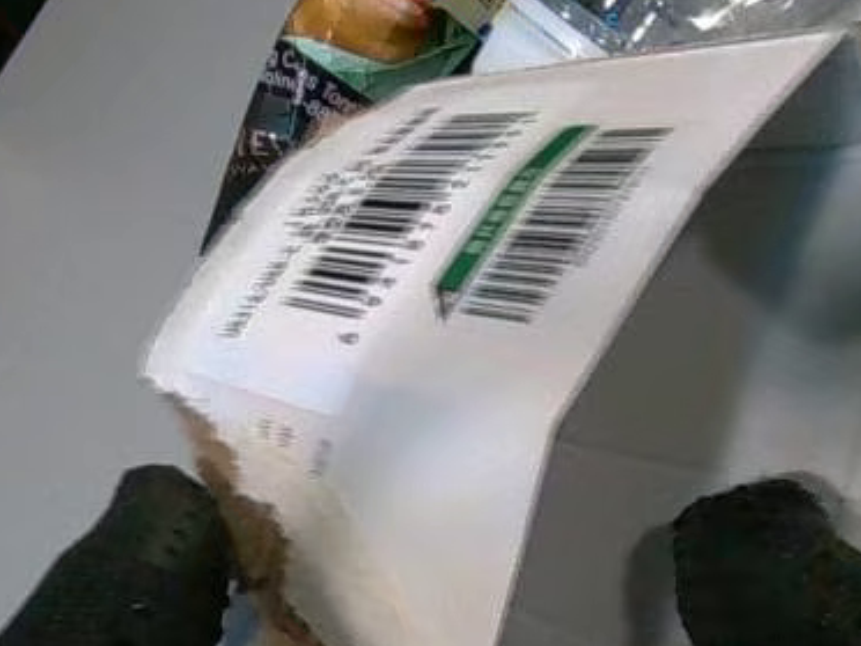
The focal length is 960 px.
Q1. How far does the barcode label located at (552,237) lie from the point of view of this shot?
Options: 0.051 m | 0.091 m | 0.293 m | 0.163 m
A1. 0.091 m

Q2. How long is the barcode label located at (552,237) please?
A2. 0.023 m

